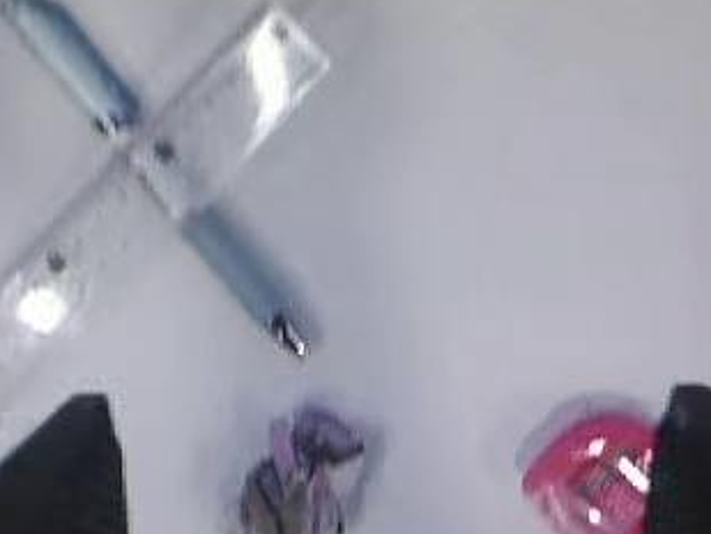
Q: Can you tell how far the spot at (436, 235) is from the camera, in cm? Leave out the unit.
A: 33.3
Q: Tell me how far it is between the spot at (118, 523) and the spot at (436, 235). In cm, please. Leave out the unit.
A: 22.2
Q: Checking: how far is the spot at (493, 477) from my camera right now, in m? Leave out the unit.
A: 0.342
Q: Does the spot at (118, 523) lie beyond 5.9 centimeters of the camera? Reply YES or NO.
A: YES.
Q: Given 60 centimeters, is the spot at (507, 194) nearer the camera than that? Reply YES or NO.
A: YES.
